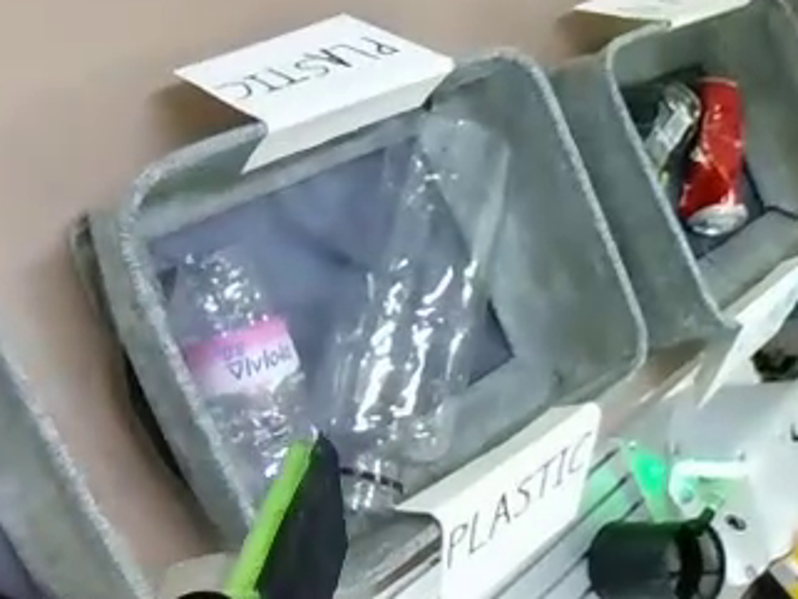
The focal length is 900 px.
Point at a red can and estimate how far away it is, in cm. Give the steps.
Location: (719, 157)
Edge pixels: (712, 78), (712, 234)
Size in the image = 234 − 78 = 156 px
Actual size ≈ 13.7 cm
Depth = focal length × actual size / size in the image = 900 × 13.7 / 156 = 79.0 cm
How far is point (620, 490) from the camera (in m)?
0.847
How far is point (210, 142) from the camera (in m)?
0.398
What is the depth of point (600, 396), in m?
0.537
